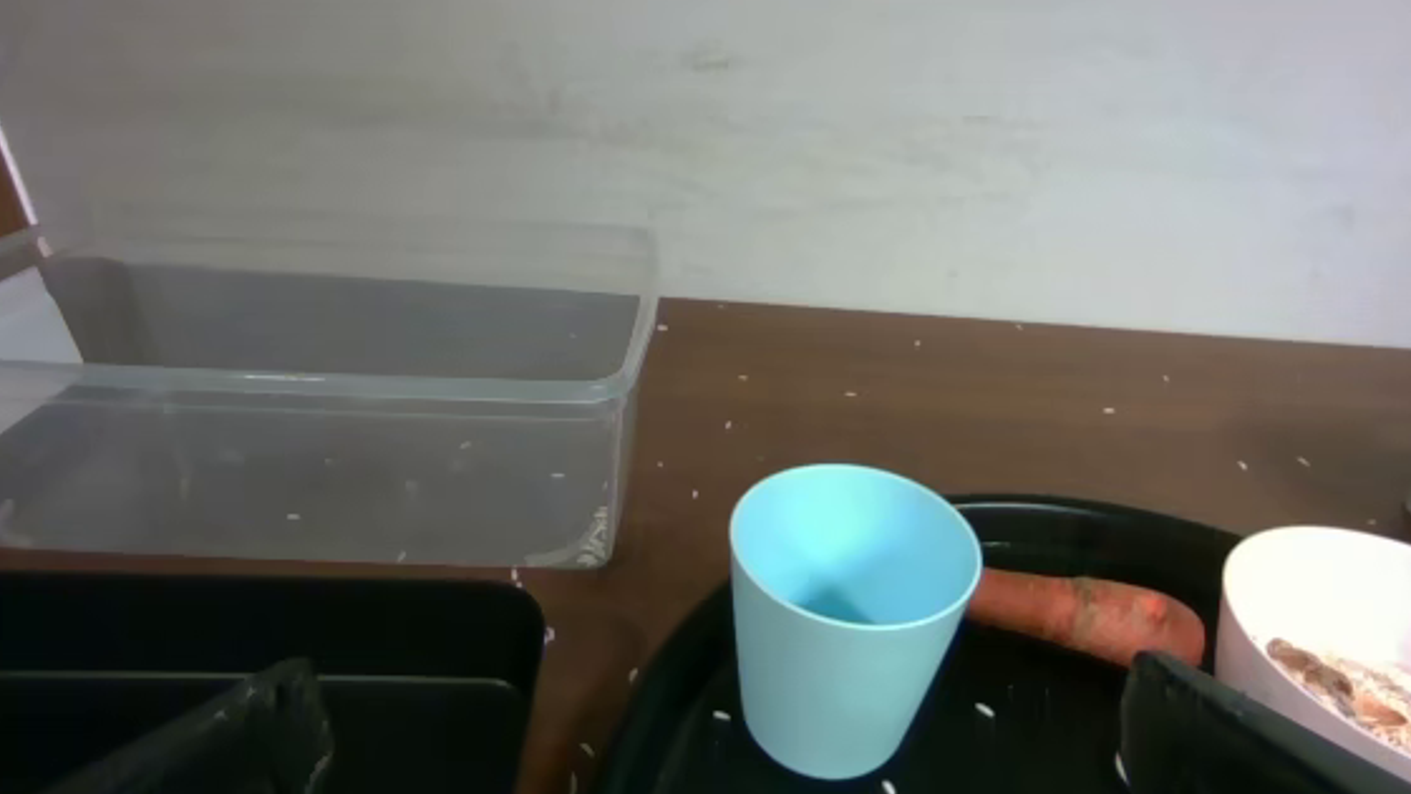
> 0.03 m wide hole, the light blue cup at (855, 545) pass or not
no
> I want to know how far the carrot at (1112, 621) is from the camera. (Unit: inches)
12.2 in
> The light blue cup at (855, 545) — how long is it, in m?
0.101 m
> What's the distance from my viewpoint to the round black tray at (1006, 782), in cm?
27.5 cm
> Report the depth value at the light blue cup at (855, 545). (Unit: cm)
28.6 cm
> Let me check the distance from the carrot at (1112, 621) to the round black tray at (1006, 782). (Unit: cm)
7.7 cm
